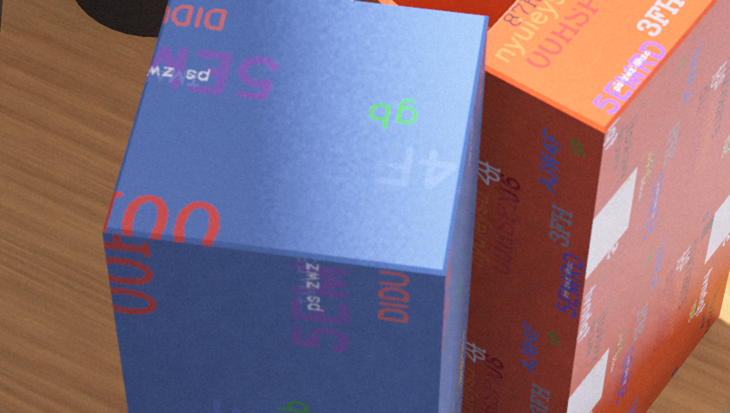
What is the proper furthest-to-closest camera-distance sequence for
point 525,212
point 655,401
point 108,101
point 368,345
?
1. point 108,101
2. point 655,401
3. point 525,212
4. point 368,345

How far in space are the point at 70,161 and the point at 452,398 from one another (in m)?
0.205

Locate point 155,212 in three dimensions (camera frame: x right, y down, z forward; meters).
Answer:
(-0.041, 0.001, 0.436)

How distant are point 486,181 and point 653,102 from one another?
44 mm

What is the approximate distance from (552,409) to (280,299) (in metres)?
0.137

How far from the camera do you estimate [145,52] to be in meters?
0.714

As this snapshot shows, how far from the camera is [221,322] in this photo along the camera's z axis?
45.1 centimetres

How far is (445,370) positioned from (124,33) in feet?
0.911

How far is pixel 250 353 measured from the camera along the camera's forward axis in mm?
459

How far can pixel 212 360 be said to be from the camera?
1.518 ft

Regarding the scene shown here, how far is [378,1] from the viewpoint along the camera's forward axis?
62.2 cm

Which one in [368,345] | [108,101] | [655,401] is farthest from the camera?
[108,101]

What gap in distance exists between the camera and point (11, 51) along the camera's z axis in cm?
71.4

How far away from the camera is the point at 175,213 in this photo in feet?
1.429

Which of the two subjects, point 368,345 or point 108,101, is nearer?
point 368,345

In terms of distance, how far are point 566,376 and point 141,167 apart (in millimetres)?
146

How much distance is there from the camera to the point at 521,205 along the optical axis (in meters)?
0.508

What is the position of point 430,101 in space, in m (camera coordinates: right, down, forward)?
(0.013, -0.021, 0.453)

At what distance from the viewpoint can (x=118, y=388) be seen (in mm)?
635

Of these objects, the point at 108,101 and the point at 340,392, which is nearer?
the point at 340,392

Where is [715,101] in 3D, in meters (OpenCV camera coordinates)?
(0.083, -0.025, 0.534)

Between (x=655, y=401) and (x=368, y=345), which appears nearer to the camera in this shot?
(x=368, y=345)

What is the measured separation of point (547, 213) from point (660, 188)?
39 mm
